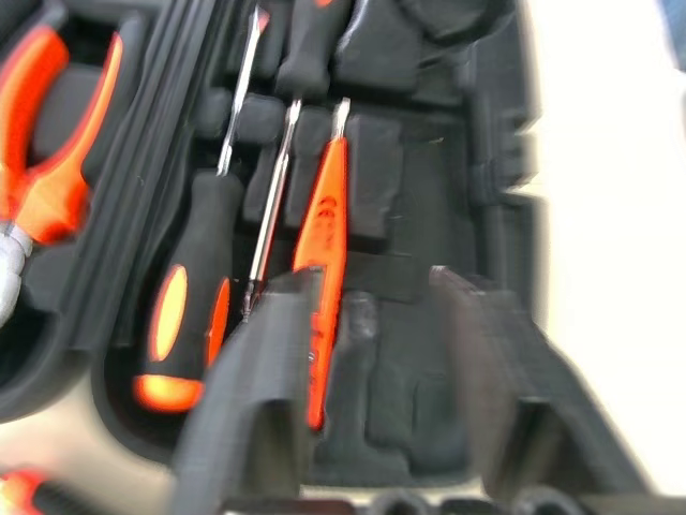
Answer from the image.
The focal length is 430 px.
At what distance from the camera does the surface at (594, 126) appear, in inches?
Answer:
About 8.4 in.
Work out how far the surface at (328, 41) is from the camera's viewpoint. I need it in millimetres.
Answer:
Around 185 mm.
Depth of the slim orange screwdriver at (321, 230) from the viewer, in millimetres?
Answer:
About 155 mm from the camera.
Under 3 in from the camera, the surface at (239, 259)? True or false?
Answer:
false
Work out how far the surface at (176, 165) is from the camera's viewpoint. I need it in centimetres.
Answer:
Estimated at 16.0 cm.
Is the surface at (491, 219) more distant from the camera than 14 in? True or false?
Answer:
false
